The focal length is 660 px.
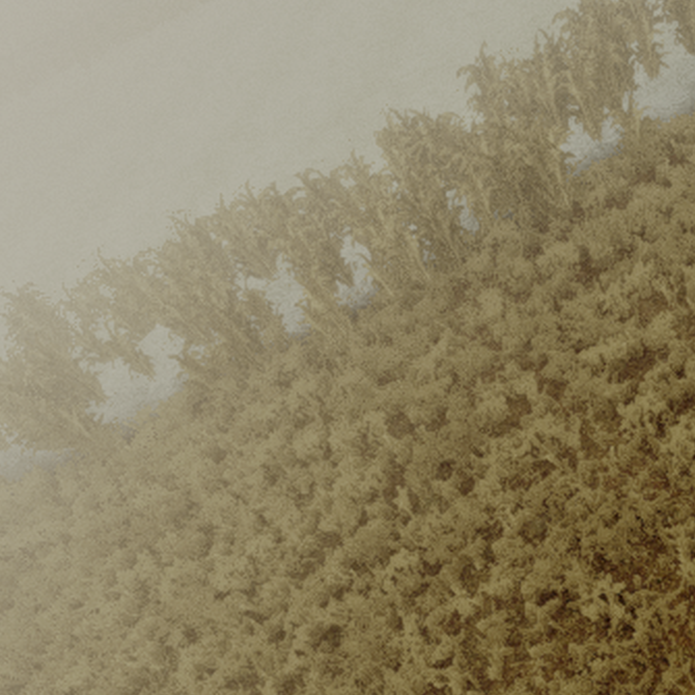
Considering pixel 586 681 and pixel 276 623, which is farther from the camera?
pixel 276 623

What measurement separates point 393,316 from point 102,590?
6.30 meters

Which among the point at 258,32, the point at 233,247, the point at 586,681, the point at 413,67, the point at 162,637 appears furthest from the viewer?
the point at 258,32

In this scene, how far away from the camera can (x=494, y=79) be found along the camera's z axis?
13853 millimetres

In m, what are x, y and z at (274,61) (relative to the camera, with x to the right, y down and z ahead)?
(-2.46, -10.79, 26.57)

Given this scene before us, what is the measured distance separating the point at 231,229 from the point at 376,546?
840cm

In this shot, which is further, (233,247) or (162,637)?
(233,247)

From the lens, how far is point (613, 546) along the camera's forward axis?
697 centimetres

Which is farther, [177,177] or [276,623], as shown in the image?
[177,177]

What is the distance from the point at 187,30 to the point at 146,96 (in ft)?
21.2

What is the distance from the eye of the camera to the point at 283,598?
908 centimetres

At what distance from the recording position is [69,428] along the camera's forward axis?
1318 cm

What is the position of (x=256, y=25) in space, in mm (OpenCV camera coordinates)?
(-3648, -14028, 30963)

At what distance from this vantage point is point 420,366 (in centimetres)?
1028

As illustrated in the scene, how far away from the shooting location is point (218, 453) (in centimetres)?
1209

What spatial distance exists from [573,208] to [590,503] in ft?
19.5

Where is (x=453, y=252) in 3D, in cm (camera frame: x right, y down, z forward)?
(193, -166, 1160)

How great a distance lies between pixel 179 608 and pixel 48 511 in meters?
4.95

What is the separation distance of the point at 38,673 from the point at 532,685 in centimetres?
714

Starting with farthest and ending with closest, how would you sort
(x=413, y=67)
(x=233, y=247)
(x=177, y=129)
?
(x=177, y=129)
(x=413, y=67)
(x=233, y=247)

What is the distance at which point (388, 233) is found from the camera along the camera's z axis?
11.5 m
